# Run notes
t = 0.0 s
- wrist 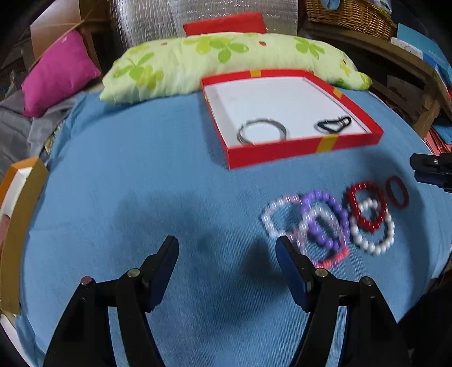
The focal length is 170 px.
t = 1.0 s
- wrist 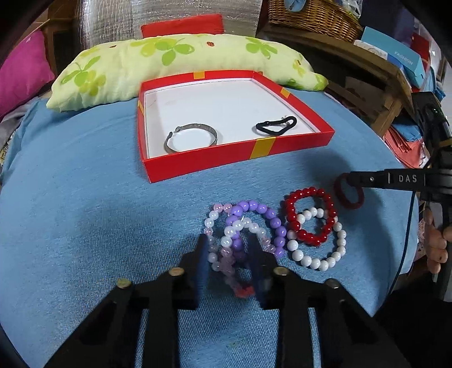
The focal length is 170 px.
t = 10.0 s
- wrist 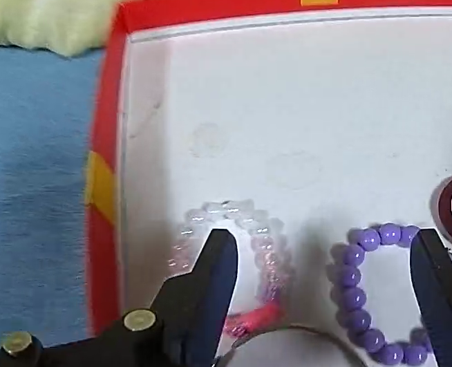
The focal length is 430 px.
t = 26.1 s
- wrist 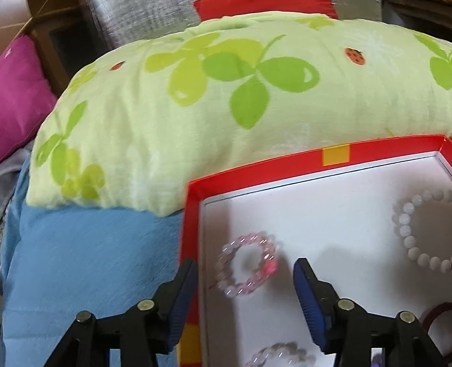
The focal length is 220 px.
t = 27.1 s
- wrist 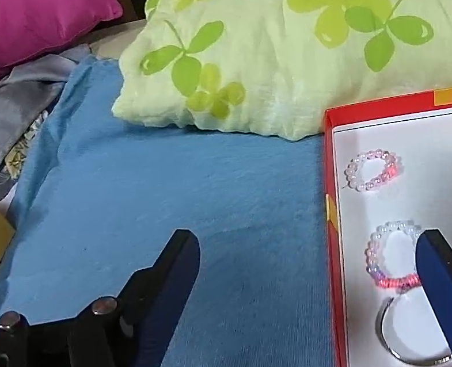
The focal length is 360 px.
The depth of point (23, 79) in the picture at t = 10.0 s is 9.8 inches.
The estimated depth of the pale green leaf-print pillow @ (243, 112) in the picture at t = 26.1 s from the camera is 6.5 inches.
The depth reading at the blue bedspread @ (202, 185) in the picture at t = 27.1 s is 14.6 inches.
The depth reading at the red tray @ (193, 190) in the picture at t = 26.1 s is 7.2 inches.
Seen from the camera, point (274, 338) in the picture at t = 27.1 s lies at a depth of 9.2 inches.
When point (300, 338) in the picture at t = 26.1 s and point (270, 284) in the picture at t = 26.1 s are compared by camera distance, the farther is point (270, 284) in the picture at t = 26.1 s.
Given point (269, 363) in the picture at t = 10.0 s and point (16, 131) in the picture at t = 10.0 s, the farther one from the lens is point (16, 131) in the picture at t = 10.0 s.
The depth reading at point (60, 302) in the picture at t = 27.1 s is 12.6 inches.
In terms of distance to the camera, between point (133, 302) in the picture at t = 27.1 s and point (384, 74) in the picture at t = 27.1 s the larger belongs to point (384, 74) in the picture at t = 27.1 s.
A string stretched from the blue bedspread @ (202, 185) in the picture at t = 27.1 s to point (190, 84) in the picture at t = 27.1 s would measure 4.2 inches.
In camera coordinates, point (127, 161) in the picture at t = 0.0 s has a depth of 8.7 inches.
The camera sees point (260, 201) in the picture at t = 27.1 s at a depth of 12.9 inches.
